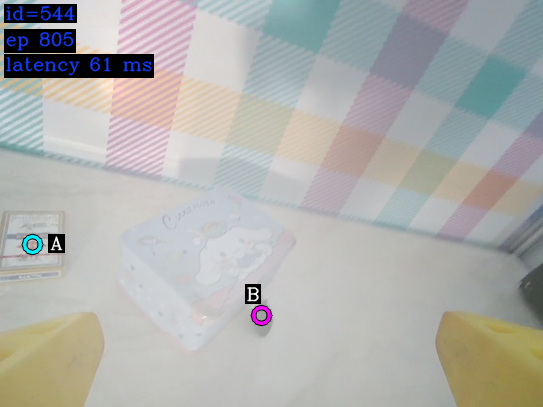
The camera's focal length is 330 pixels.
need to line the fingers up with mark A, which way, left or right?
left
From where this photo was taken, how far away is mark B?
37.6 centimetres
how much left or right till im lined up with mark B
left by 0.6 centimetres
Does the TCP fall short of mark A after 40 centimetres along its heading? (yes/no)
no
